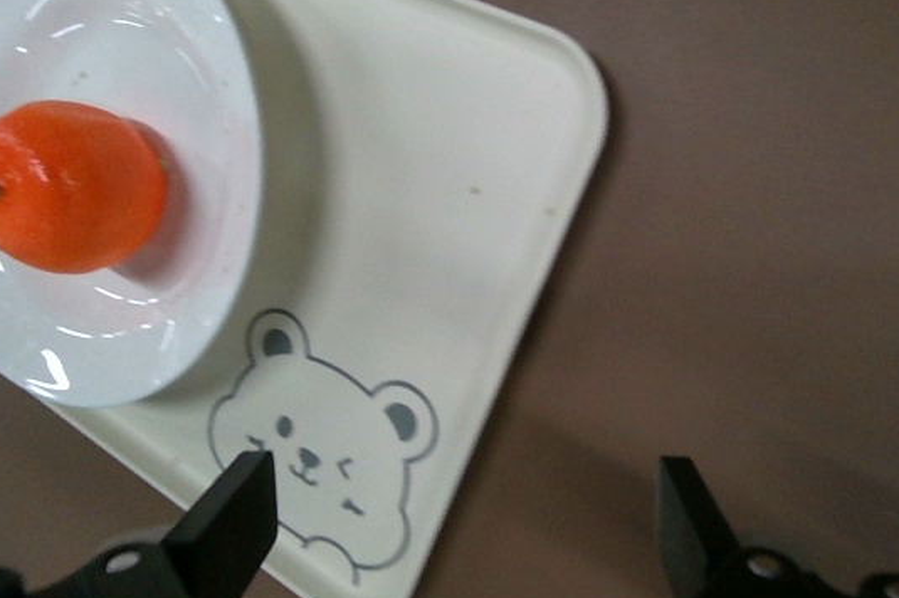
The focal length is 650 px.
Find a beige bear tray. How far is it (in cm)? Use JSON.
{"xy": [427, 197], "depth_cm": 26.4}
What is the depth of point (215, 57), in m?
0.28
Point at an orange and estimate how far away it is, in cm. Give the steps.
Pixel: (66, 183)
Edges: (71, 103), (71, 272)
Apparent size = 272 - 103 = 169 px
Actual size ≈ 7.2 cm
Depth = focal length * actual size / apparent size = 650 * 7.2 / 169 = 27.7 cm
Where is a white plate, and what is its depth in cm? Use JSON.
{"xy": [89, 14], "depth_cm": 31.0}
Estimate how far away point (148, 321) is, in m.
0.32
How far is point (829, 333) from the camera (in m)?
0.22
